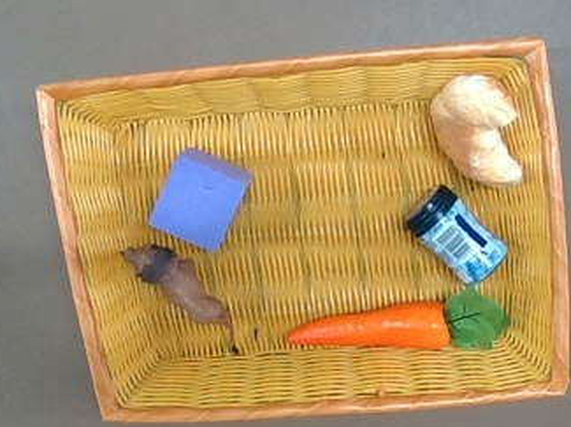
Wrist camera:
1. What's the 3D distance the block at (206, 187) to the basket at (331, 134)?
Straight-line distance, the block at (206, 187) to the basket at (331, 134): 12.0 centimeters.
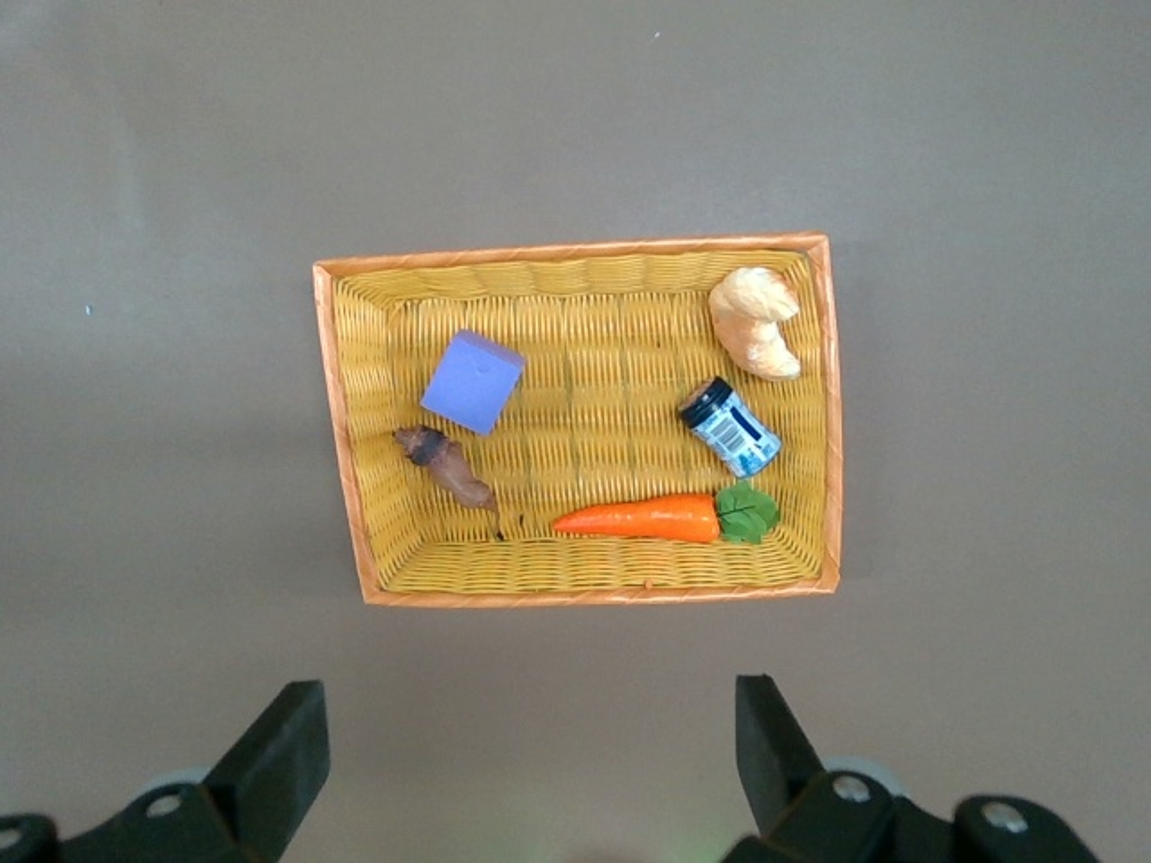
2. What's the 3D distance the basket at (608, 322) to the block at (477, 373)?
Straight-line distance, the basket at (608, 322) to the block at (477, 373): 12.5 centimeters.
